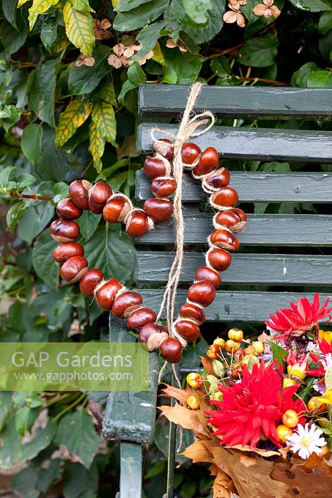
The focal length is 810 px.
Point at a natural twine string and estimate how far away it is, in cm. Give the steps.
Position in the image: (178, 215)
Endpoints: (161, 376), (195, 83)
Apparent size = √((195 − 161)² + (376 − 83)²) = 295 px
Actual size ≈ 28.6 cm
Distance from the camera = focal length × actual size / apparent size = 810 × 28.6 / 295 = 78.5 cm
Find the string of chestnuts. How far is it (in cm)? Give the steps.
Position in the image: (137, 228)
Endpoints: (117, 316), (195, 144)
Apparent size = √((195 − 117)² + (316 − 144)²) = 189 px
Actual size ≈ 18.1 cm
Distance from the camera = focal length × actual size / apparent size = 810 × 18.1 / 189 = 77.6 cm
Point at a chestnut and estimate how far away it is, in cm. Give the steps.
Position in the image: (231, 220)
Endpoints: (213, 219), (246, 220)
Apparent size = √((246 − 213)² + (220 − 219)²) = 33 px
Actual size ≈ 3.2 cm
Distance from the camera = focal length × actual size / apparent size = 810 × 3.2 / 33 = 78.5 cm
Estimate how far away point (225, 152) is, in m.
0.799
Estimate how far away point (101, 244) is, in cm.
97.3
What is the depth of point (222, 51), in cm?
90.4
